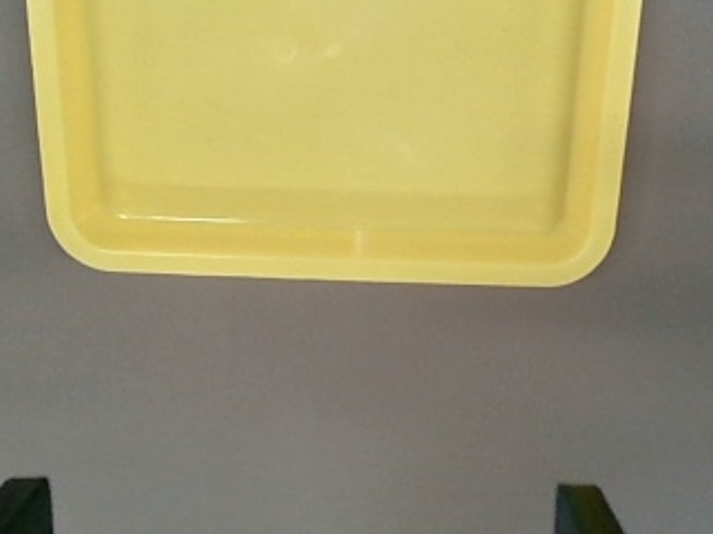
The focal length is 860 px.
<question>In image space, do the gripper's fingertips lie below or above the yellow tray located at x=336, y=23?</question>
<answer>below</answer>
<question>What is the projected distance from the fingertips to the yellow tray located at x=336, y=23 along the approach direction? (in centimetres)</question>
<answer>34.4cm</answer>
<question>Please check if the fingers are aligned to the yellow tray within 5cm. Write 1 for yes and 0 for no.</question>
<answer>0</answer>
